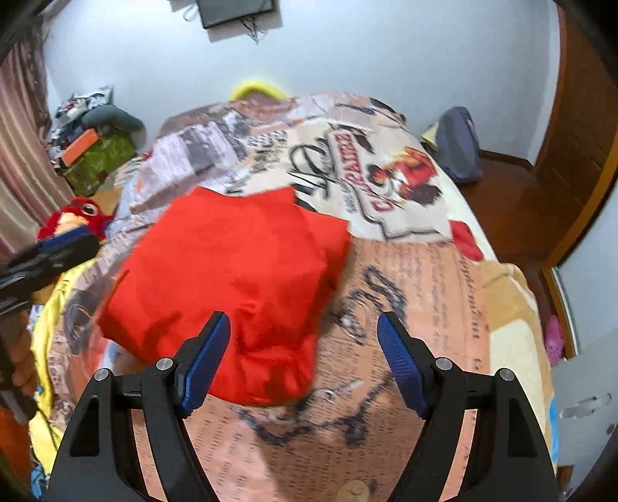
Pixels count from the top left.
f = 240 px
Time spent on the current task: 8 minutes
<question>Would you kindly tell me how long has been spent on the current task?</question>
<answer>8 minutes have been spent on the current task.</answer>
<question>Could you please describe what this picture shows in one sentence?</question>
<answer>A robot's gripper with blue pads is held over a bed with a printed cover, on which a crumpled piece of bright red fabric is lying.</answer>
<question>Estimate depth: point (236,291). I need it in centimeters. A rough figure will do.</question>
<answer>21</answer>
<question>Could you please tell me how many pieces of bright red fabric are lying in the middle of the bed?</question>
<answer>There is one piece of bright red fabric in the middle of the bed.</answer>
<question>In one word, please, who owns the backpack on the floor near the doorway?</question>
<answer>Unknown</answer>
